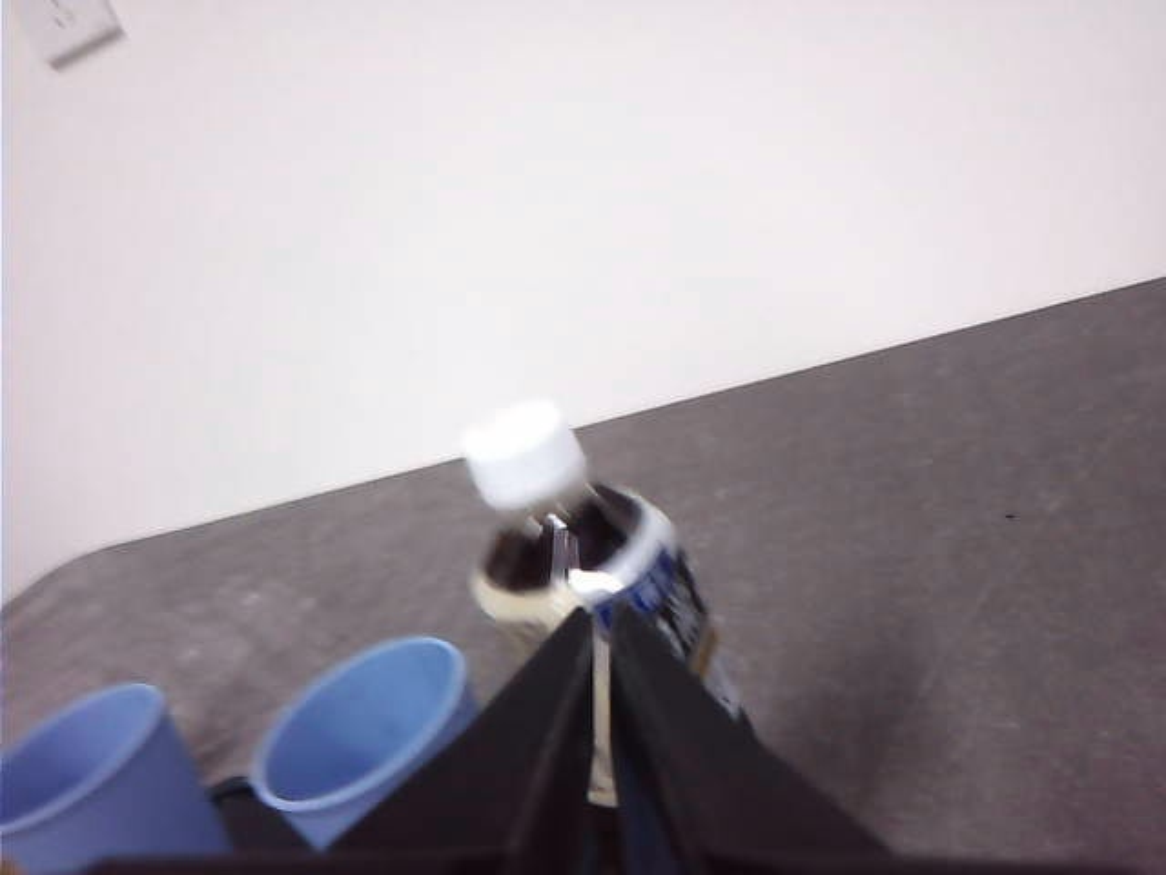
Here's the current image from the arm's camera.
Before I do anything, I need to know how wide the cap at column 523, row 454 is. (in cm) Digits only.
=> 3.1
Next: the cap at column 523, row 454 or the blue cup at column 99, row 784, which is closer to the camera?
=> cap
